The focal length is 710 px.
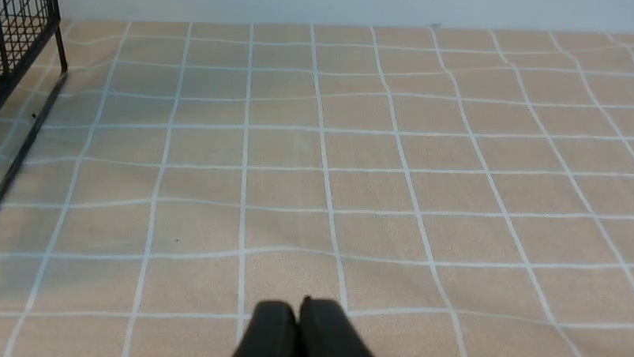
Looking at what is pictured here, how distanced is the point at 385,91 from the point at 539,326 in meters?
0.223

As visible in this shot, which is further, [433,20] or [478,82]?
[433,20]

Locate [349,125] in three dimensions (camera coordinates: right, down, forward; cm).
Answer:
(2.2, -3.6, 48.0)

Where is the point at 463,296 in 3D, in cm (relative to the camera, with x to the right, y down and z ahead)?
(7.2, 5.8, 36.1)

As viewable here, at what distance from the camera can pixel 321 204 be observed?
410 millimetres

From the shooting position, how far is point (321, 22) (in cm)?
59.4

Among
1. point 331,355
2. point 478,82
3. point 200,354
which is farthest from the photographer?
point 478,82

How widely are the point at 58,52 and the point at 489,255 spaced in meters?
0.348

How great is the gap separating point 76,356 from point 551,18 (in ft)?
1.548

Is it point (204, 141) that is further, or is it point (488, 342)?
point (204, 141)

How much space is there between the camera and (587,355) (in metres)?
0.338

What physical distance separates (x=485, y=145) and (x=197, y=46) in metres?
0.233

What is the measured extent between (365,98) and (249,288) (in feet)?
0.662

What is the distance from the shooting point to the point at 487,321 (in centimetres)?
34.8

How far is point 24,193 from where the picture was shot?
1.323ft

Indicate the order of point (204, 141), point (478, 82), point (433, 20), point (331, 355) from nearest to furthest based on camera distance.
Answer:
1. point (331, 355)
2. point (204, 141)
3. point (478, 82)
4. point (433, 20)

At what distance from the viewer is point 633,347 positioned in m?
0.345

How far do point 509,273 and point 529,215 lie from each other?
0.053m

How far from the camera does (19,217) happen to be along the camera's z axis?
0.387m

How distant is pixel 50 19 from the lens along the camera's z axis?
466 mm

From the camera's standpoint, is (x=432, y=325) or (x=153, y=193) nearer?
(x=432, y=325)

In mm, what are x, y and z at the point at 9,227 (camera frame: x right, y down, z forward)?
(-166, 26, 381)

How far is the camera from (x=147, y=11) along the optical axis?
1.885 feet
